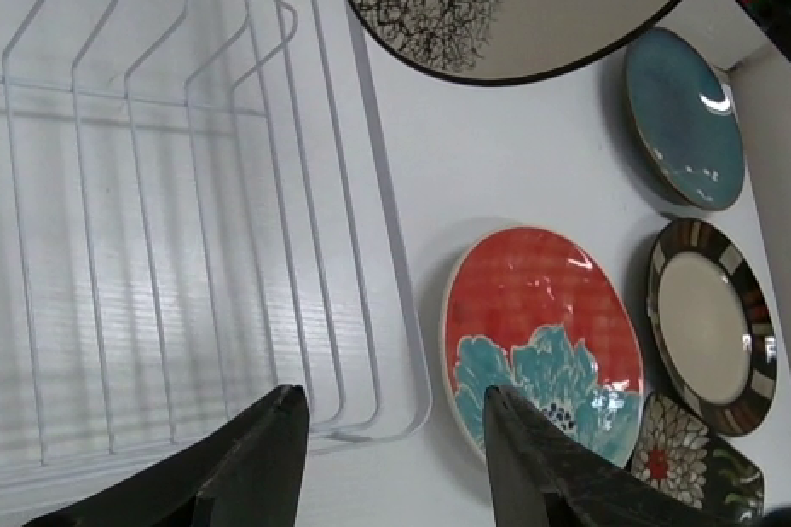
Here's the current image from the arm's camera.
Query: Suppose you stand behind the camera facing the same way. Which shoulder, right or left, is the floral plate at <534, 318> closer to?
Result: right
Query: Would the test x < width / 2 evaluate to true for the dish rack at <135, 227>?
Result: yes
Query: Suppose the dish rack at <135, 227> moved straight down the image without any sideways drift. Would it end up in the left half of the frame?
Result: yes
